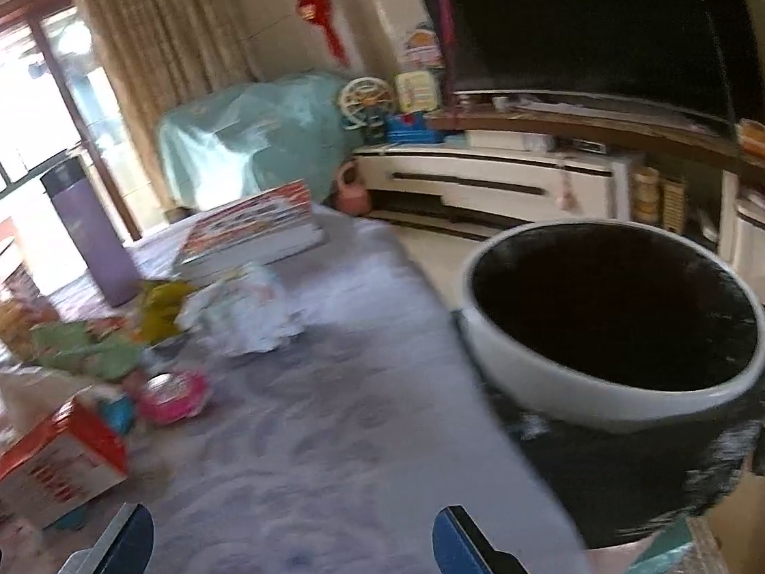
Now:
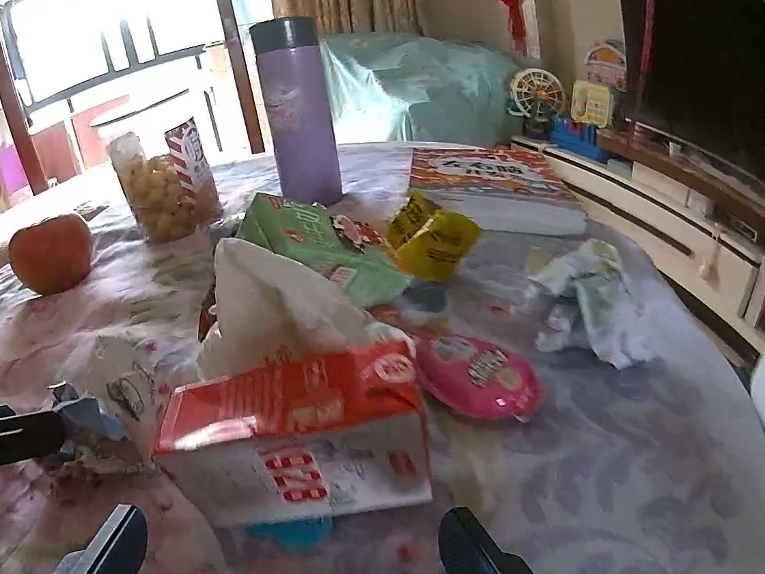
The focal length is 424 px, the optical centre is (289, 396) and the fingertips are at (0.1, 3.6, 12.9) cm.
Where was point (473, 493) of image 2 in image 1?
[164, 471]
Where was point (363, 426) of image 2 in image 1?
[43, 453]
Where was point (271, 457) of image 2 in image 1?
[40, 481]
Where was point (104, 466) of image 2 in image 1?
out of view
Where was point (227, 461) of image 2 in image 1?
[16, 486]
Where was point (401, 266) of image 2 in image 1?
[137, 338]
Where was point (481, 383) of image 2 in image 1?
[166, 400]
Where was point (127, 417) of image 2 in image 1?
out of view
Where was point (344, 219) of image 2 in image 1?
[96, 320]
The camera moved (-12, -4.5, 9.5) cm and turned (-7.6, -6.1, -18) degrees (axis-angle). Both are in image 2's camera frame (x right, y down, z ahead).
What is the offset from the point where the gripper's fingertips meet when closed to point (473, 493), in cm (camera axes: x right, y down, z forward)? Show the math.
In image 1: (164, 471)
Lens distortion: too large to triangulate
Depth ≈ 14.1 cm
Right of the camera ≈ 6.7 cm
Down from the camera ≈ 3.5 cm
From the fingertips = (right, down, depth) − fingertips = (6.7, 3.5, 14.1) − (0.1, 3.6, 12.9) = (6.6, -0.1, 1.2) cm
Is that point where the fingertips would close? no
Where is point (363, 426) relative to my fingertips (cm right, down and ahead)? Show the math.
In image 1: (43, 453)
Lens distortion: too large to triangulate
Depth ≈ 11.4 cm
Right of the camera = (x − centre x) × depth / focal length = (363 − 289) × 11.4 / 424 = 2.0 cm
Down from the camera = (y − centre y) × depth / focal length = (426 − 396) × 11.4 / 424 = 0.8 cm
From the fingertips = (right, down, depth) − fingertips = (2.0, 0.8, 11.4) − (0.1, 3.6, 12.9) = (1.9, -2.8, -1.5) cm
Is that point where the fingertips would close? no
